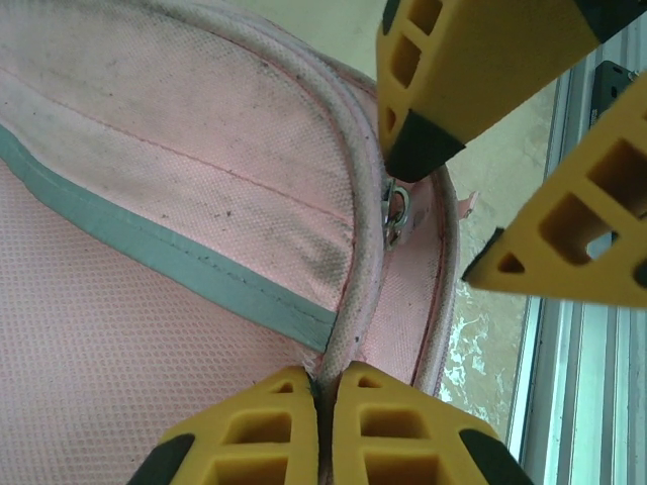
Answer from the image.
depth reading for point <471, 241> - 29.2 centimeters
point <32, 88> observed depth - 11.1 centimeters
point <116, 150> z distance from camera - 9.8 centimeters
distance from camera to point <469, 240> - 29.2 centimeters
camera range gap point <523, 195> over point <161, 78> - 22.9 centimeters
point <262, 299>–point <161, 78> distance - 5.8 centimeters
